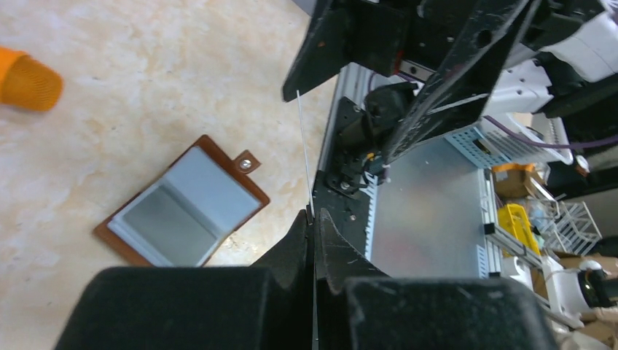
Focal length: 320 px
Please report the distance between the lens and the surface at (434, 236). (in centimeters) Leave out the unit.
64.4
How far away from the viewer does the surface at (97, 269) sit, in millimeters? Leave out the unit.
286
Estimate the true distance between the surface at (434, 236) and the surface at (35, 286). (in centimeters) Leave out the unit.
61.6
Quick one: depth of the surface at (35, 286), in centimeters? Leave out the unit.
25.8
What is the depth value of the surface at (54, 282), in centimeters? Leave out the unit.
26.5
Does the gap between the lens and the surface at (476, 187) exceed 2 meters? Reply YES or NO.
NO.
